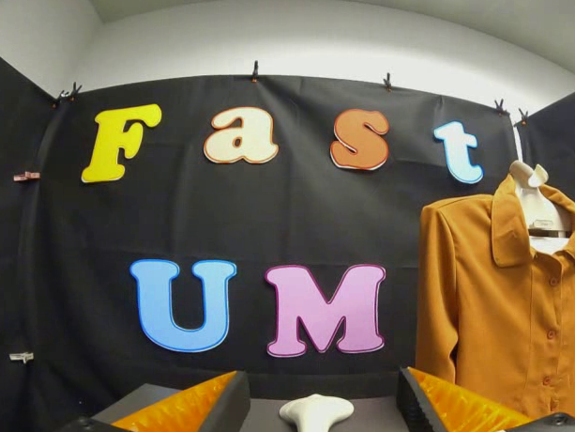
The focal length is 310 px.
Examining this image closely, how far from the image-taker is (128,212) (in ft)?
2.865

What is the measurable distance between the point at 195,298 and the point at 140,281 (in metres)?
0.184

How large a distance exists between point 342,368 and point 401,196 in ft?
2.139

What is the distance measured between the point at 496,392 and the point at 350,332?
1.796 ft

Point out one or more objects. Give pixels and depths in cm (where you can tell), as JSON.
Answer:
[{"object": "white hanger", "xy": [537, 194]}, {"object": "orange-brown button shirt", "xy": [516, 307], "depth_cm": 33.4}]

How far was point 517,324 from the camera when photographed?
32.7cm

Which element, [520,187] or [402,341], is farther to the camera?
[402,341]

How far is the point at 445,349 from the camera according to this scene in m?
0.329

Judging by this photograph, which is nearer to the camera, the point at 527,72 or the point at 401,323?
the point at 401,323

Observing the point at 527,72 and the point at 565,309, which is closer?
the point at 565,309

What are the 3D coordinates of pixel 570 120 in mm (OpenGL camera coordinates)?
(1076, 482, -757)

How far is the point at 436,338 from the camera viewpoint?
0.343 metres

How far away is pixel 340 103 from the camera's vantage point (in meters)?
1.027

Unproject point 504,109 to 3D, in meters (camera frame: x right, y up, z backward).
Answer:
(1.011, 0.631, -1.131)

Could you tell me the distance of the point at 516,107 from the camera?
1138 mm

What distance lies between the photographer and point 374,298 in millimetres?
848

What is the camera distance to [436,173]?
983 mm

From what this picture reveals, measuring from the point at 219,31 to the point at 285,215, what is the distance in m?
1.015
